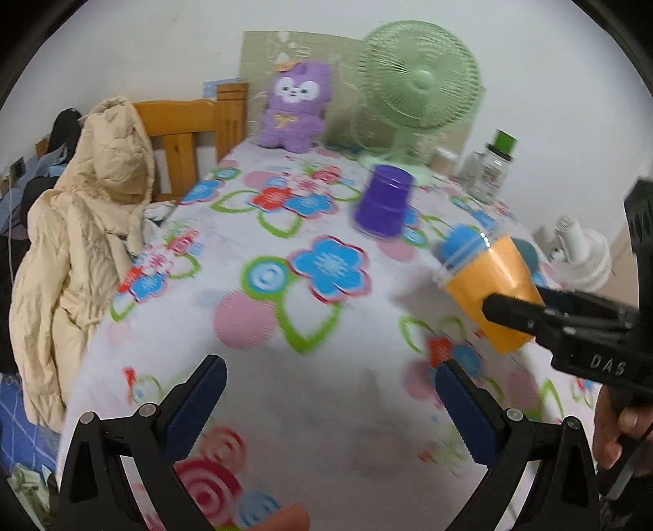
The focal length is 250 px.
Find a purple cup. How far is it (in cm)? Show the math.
Pixel: (382, 209)
Opposite edges: (362, 195), (408, 207)
Size in the image = sqrt((408 - 362)^2 + (207 - 195)^2) = 48 px
Physical size: about 5.6 cm
Depth = focal length * physical size / size in the image = 250 * 5.6 / 48 = 29.2 cm
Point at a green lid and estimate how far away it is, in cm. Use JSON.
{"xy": [504, 142], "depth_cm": 39.2}
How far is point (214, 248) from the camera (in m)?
0.249
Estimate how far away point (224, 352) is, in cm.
17.8
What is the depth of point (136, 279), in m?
0.202
